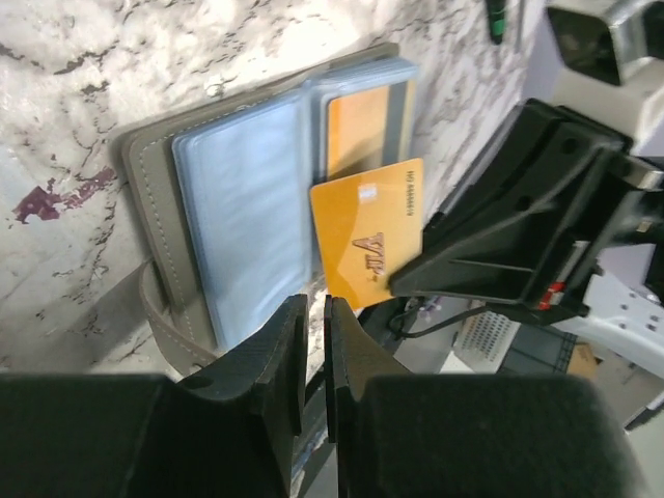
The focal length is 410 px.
I'd like to know the width of the gold credit card seen at column 367, row 213. Answer: The gold credit card seen at column 367, row 213 has a width of 5.3 centimeters.
What distance is the gold credit card seen at column 367, row 213 from the camera at? Answer: The gold credit card seen at column 367, row 213 is at a depth of 19.3 centimeters.
